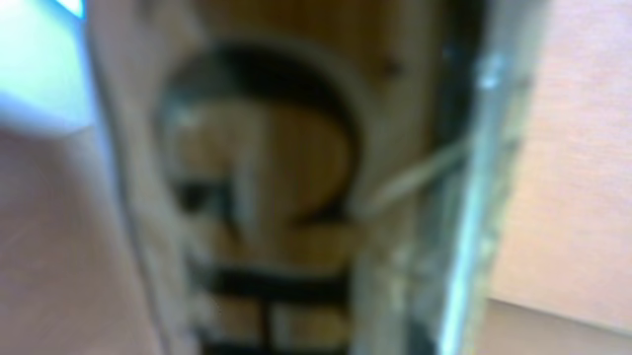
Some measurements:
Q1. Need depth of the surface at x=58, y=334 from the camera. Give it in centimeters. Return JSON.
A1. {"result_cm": 14.6}

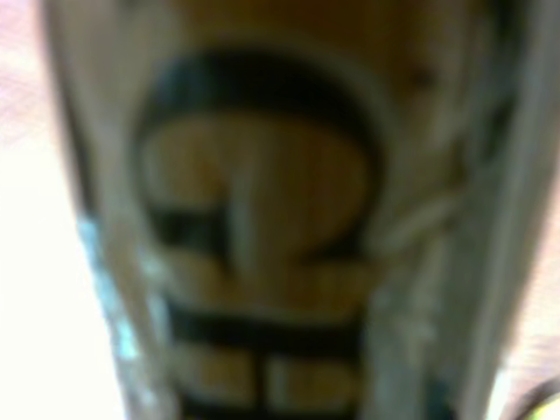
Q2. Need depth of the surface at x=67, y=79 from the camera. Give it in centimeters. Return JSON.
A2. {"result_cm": 27.6}

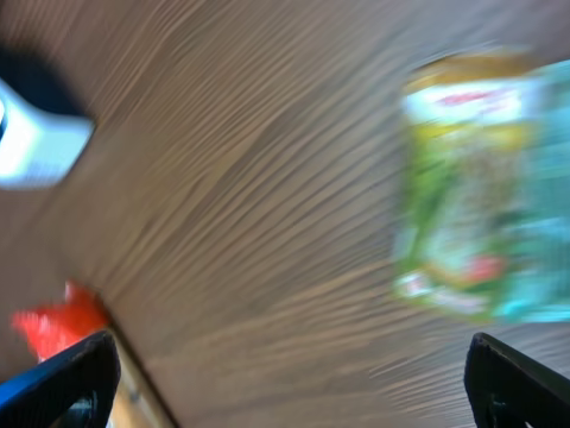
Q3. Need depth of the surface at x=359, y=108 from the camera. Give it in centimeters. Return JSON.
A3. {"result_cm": 24.2}

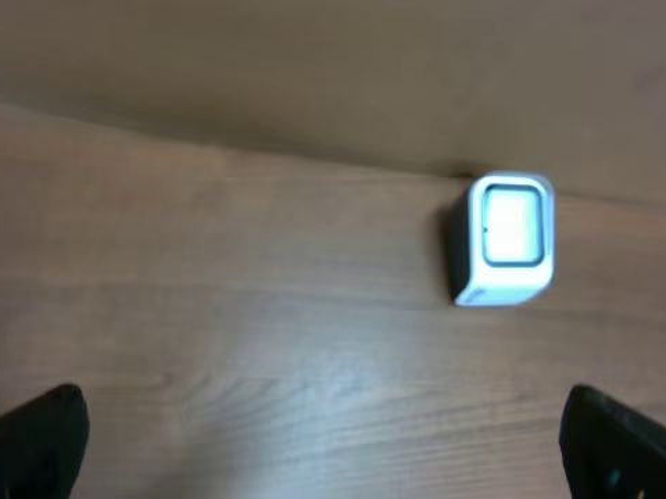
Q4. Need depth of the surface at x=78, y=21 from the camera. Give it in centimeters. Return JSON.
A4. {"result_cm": 38.4}

